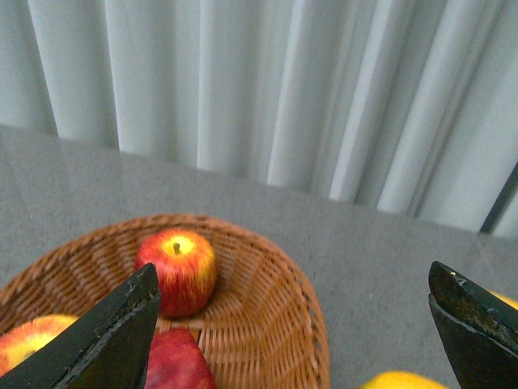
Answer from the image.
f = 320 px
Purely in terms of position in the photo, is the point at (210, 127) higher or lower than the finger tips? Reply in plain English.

In the photo, the point at (210, 127) appears higher than the finger tips.

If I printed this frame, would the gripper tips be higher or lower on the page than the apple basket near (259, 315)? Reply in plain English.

In the frame, the gripper tips appear higher than the apple basket near (259, 315).

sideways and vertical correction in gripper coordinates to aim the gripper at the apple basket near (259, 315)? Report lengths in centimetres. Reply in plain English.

To center the apple basket near (259, 315) on the tool axis, the gripper moves 0.8 cm left and 16.6 cm down.

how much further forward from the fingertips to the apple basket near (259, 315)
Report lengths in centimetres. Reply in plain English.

To be level with the apple basket near (259, 315), the gripper must still advance 12.2 cm.

